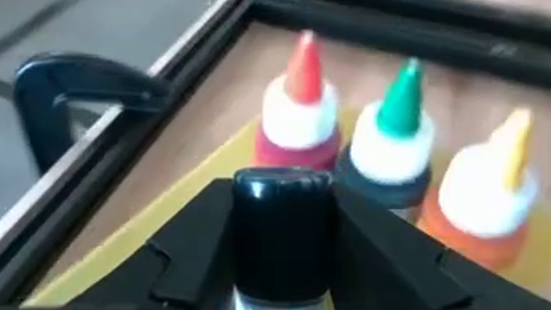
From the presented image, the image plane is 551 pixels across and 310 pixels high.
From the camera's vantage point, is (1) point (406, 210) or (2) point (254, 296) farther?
(1) point (406, 210)

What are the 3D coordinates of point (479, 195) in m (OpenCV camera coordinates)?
(0.065, 0.013, 0.171)

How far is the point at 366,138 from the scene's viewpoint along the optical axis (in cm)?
18.7

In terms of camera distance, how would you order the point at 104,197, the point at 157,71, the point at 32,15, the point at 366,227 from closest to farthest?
the point at 366,227 < the point at 104,197 < the point at 157,71 < the point at 32,15

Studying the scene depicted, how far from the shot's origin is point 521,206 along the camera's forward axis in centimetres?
17.1

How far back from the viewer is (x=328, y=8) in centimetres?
40.1

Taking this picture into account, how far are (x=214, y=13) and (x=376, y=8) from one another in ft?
0.419

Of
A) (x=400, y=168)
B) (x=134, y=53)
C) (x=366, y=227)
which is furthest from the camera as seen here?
(x=134, y=53)

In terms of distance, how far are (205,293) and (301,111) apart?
13.3 cm

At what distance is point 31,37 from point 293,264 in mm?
2090

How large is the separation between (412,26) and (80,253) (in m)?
0.276

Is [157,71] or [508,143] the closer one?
[508,143]

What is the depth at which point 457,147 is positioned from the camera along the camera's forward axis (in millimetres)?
313

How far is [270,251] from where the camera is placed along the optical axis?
0.307 feet

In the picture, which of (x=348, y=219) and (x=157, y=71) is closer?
(x=348, y=219)

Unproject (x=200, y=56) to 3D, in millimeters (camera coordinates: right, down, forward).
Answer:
(-51, -67, 345)

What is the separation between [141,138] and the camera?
0.299m

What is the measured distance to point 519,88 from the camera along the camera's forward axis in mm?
356

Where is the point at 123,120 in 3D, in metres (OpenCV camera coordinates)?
(-0.090, -0.021, 0.301)

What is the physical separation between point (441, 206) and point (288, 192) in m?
0.105

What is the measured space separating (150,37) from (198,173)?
182.2 cm

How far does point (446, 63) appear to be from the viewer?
37.2cm

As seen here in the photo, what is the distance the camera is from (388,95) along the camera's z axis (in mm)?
180
